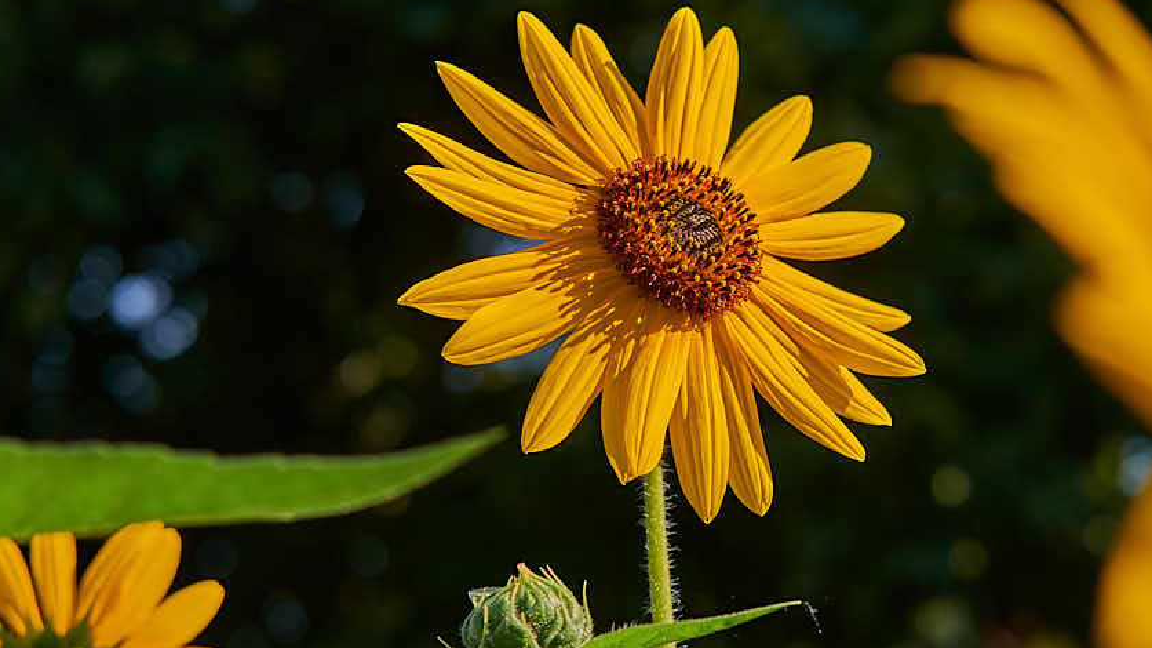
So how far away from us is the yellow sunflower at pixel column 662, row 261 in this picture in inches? 15.0
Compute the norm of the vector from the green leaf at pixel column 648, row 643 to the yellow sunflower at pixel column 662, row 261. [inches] 2.3
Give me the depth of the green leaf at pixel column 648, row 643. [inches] 14.7
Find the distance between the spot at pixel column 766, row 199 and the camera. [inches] 15.4
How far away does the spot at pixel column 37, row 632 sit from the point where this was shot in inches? 15.9
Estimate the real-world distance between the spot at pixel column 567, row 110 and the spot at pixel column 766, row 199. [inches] 1.4
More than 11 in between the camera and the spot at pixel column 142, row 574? Yep.
